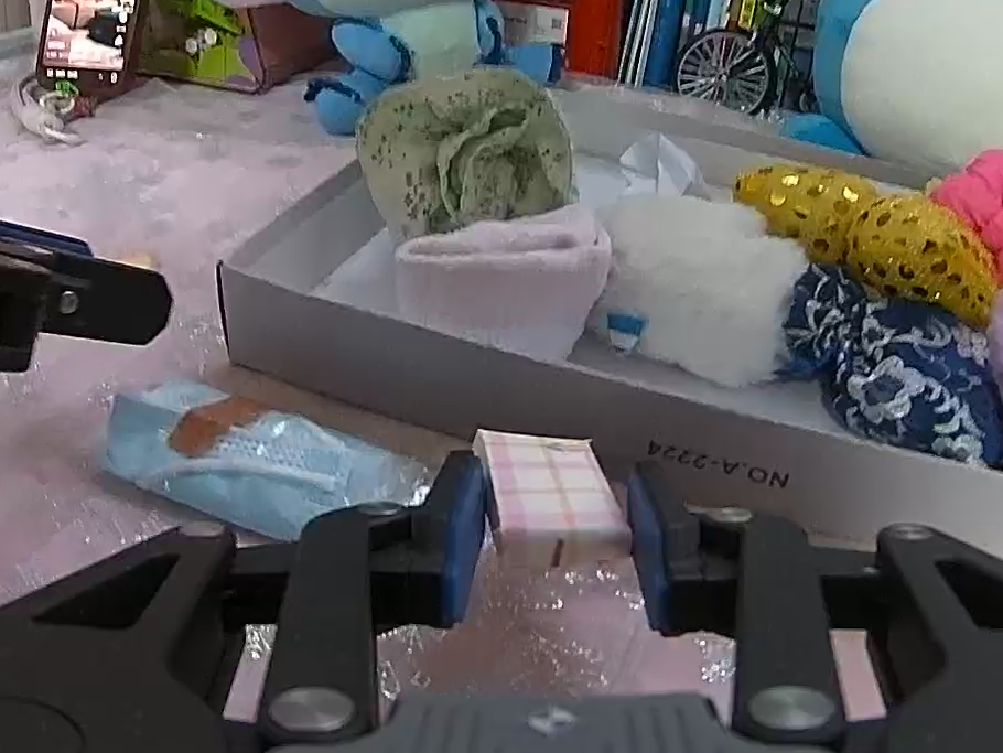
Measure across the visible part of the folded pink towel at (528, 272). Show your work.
True size ≈ 6.0 cm
Edge pixels: (408, 240), (602, 292)
Size in the image = √((602 - 408)² + (292 - 240)²) = 201 px
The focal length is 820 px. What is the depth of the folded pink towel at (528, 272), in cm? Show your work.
Distance = focal length × true size / size in the image = 820 × 6.0 / 201 = 24.5 cm
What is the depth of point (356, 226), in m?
0.30
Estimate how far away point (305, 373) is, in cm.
23.1
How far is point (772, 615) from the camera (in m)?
0.07
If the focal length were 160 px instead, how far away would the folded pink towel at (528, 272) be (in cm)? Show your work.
Distance = focal length × true size / size in the image = 160 × 6.0 / 201 = 4.8 cm
